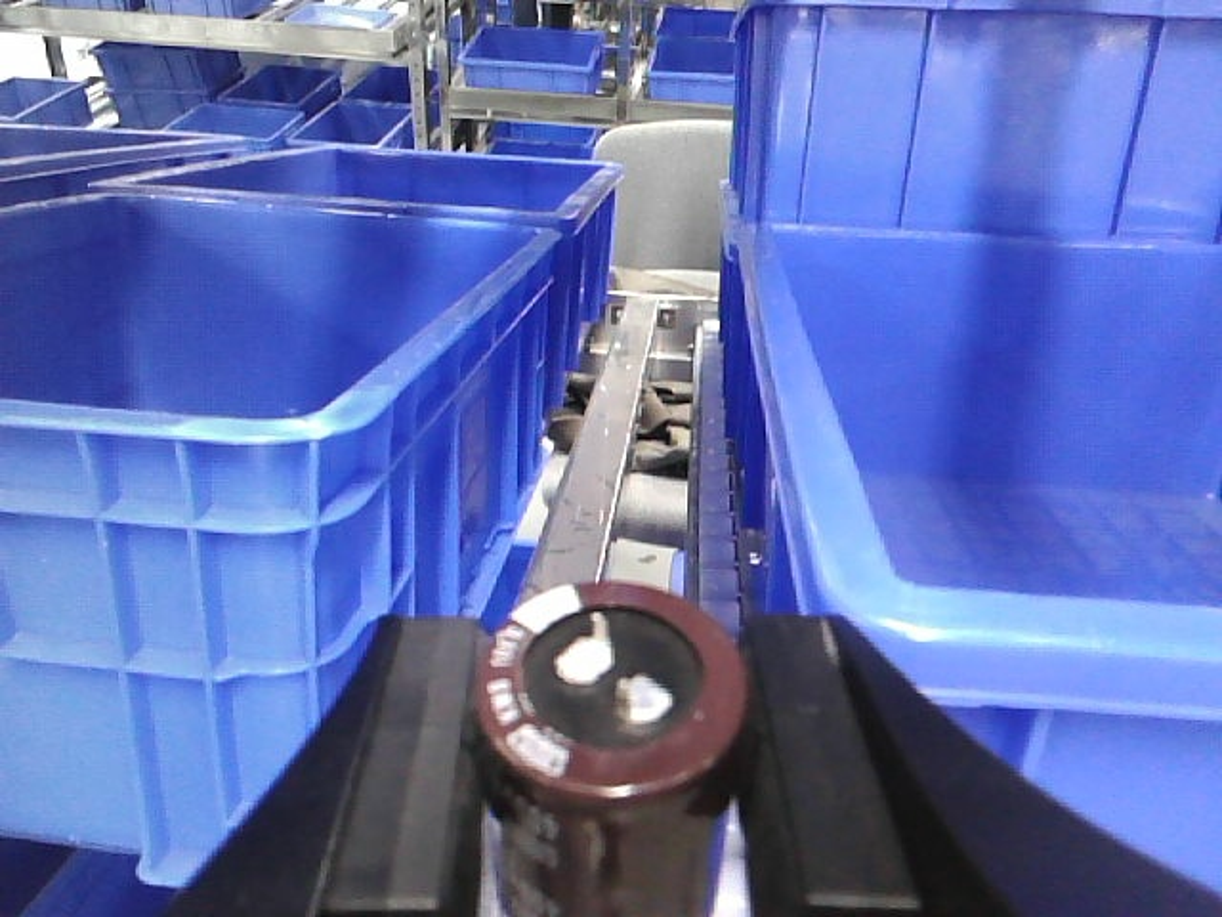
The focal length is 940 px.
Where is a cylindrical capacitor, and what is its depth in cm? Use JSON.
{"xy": [613, 686], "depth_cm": 9.6}
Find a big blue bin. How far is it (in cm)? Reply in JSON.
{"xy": [363, 180], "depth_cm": 95.5}
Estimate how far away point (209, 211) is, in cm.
61.3
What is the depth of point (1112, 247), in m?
0.565
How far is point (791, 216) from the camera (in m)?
0.602
